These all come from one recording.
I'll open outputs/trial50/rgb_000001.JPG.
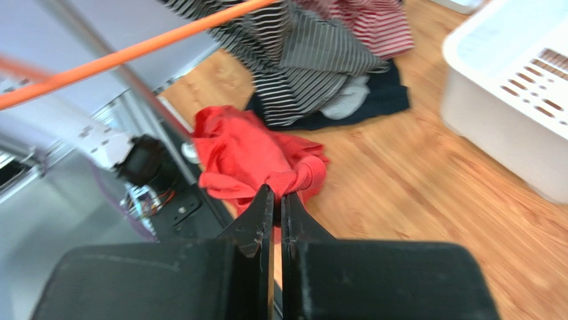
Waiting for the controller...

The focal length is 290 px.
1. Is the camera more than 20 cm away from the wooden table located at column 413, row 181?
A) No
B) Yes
B)
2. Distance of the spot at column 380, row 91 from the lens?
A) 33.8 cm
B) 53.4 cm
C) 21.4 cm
B)
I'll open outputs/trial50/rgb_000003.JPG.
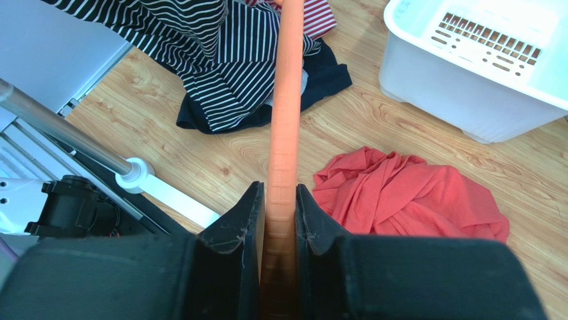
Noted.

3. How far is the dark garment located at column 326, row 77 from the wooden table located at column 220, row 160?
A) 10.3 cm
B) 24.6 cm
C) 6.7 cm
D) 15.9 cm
B)
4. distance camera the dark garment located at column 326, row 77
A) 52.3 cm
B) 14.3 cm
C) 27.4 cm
A)
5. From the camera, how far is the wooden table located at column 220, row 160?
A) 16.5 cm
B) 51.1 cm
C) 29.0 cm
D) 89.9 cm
B)
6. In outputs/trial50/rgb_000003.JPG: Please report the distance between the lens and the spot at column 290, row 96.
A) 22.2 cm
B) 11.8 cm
B)
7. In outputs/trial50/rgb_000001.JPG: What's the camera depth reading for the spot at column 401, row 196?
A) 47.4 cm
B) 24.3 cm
A)
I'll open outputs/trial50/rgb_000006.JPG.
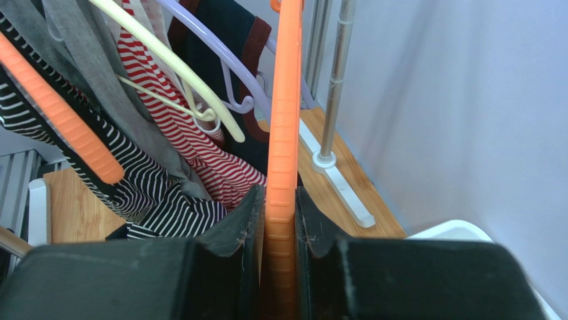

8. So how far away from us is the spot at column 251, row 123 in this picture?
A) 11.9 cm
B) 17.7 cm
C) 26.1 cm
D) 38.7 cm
D)
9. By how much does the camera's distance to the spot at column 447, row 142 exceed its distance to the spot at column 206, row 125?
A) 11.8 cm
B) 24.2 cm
A)
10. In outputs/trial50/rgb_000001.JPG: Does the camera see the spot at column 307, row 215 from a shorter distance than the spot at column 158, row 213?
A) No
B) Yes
B)
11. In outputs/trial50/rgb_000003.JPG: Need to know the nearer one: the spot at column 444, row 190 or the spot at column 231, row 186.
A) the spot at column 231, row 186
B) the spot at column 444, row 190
B)
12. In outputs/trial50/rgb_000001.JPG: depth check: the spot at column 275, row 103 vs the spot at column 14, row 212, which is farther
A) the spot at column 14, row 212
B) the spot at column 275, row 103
A)
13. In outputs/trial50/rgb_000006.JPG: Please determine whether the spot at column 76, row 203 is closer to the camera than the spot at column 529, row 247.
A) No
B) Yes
A)
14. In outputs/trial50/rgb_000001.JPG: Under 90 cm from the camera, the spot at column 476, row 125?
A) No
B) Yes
B)
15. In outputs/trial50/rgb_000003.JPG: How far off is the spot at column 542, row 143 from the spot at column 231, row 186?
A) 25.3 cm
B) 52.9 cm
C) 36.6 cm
B)
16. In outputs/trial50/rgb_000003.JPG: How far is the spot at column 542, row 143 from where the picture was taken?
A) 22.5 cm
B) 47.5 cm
B)
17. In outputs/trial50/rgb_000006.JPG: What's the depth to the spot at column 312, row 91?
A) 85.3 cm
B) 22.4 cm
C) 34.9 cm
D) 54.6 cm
A)
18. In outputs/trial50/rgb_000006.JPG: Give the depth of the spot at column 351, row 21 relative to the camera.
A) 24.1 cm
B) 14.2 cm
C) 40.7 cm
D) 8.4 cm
C)
